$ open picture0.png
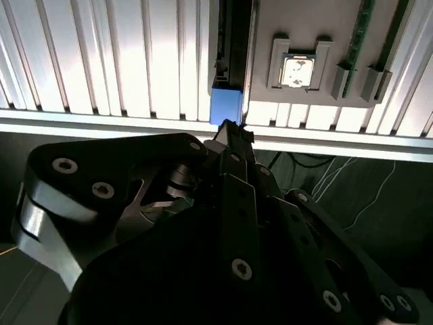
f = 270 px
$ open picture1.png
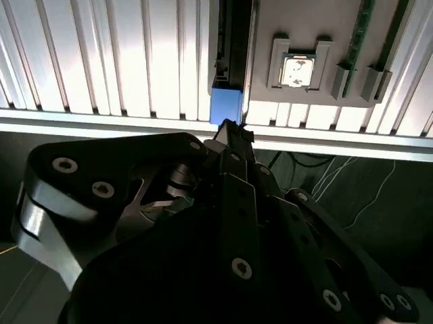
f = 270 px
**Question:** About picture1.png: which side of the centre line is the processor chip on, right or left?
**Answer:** right

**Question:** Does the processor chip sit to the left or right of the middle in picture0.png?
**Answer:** right

